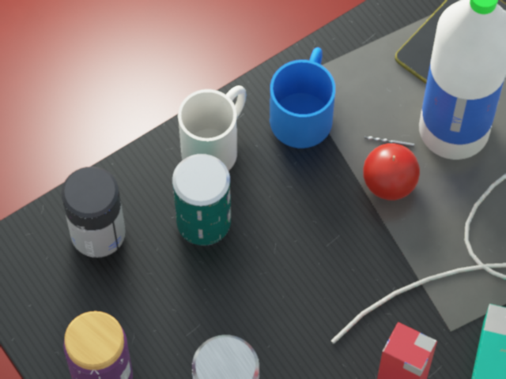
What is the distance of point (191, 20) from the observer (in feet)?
10.319

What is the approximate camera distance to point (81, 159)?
9.915 feet

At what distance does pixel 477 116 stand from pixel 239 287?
1.139 feet

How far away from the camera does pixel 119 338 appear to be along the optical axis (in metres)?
1.896

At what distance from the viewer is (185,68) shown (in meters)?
3.102

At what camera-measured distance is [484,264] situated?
207.3cm

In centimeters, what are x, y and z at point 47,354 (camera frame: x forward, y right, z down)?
(203.0, -24.2, 19.3)

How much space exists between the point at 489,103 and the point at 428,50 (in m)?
0.197

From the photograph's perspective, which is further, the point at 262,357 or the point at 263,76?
the point at 263,76

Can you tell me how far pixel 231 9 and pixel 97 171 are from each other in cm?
120.7

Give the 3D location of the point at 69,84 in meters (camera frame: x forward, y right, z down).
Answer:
(3.088, -0.328, -0.188)

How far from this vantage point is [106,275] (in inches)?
81.60

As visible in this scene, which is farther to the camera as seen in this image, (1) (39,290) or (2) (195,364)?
(1) (39,290)

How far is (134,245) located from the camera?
2090 millimetres

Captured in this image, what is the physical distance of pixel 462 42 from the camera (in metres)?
1.917

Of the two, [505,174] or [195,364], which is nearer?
[195,364]

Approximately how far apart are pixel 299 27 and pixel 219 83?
0.185 metres
